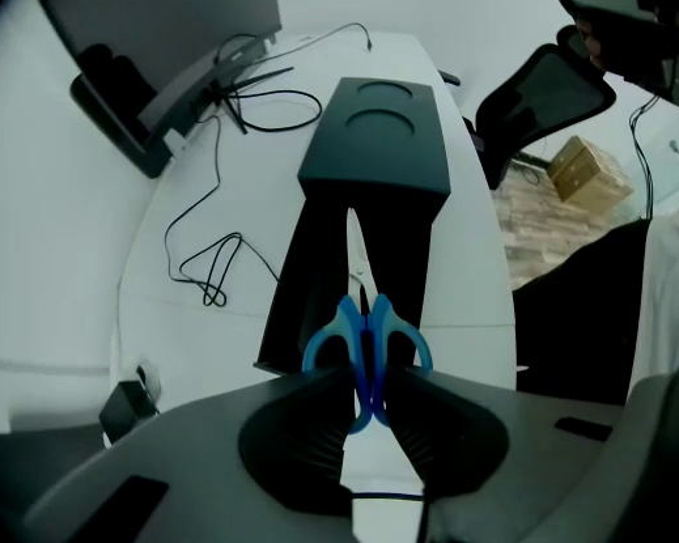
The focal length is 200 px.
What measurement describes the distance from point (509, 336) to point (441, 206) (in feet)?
0.58

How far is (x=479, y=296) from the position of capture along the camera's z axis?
195mm

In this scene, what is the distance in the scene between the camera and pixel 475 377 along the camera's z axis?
0.17 metres

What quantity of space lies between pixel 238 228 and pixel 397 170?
0.695 feet

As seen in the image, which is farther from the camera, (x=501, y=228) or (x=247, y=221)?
(x=501, y=228)

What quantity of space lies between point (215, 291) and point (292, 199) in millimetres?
154

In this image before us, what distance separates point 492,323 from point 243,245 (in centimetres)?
32.0

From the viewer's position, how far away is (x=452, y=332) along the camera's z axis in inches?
7.42

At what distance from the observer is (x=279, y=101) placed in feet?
1.15

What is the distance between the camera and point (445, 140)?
0.27 metres

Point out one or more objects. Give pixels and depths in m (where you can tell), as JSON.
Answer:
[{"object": "scissors", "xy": [364, 331]}, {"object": "box", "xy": [295, 292], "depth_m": 0.199}]

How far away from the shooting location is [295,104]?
34.0cm

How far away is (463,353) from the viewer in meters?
0.18

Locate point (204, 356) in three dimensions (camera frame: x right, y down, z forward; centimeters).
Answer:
(-16.4, 10.0, 20.9)

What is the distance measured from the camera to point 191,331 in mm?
221

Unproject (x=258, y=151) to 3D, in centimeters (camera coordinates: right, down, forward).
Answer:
(-14.3, -20.3, 30.1)

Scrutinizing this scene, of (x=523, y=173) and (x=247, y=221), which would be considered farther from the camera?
(x=523, y=173)
